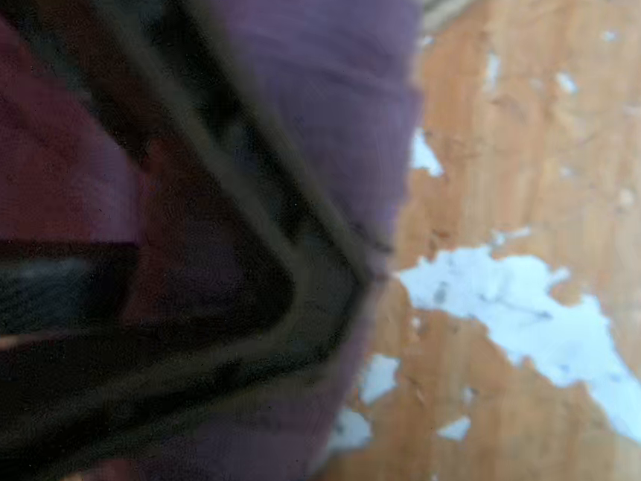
Depth of the spot at pixel (599, 83) from the viewer in inches? Reply in plain English. The depth is 3.3 inches.
How far off is the spot at pixel (405, 369) from the spot at pixel (430, 467) in inches? Reply in plain English. About 0.6 inches, straight-line.
How much distance separates the camera from the spot at pixel (405, 369) in inches? Reply in plain English. Its depth is about 3.8 inches.
Tell me the distance from the camera to the spot at pixel (430, 467). In inches, please. Reply in plain English. 3.9 inches.
What depth does the camera see the spot at pixel (443, 160) at in inches? Reply in plain English. 3.6 inches or so.
Could you tell me how far apart the spot at pixel (612, 285) and the spot at pixel (563, 102) really are in inches? Reply in plain English. Straight line: 1.0 inches.
How far is the spot at pixel (443, 160) to the spot at pixel (599, 83) in inches? Reply in plain English. My estimate is 0.9 inches.
